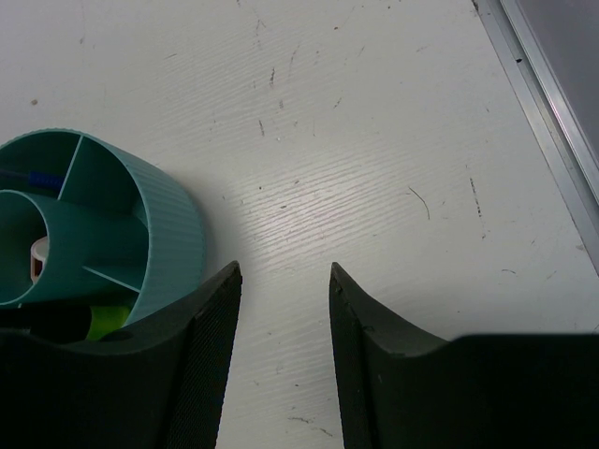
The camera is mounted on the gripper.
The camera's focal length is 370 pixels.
[request] Verify: TCP axis passes within 40 millimeters of the organiser at (168, 245). Yes or no?
[reply] no
[request] Along the direction of approach, how far does the organiser at (168, 245) lie ahead of the tips? Reply in plain English.
[reply] Depth-wise, along the approach, the organiser at (168, 245) lies in front of the fingers by 51 millimeters.
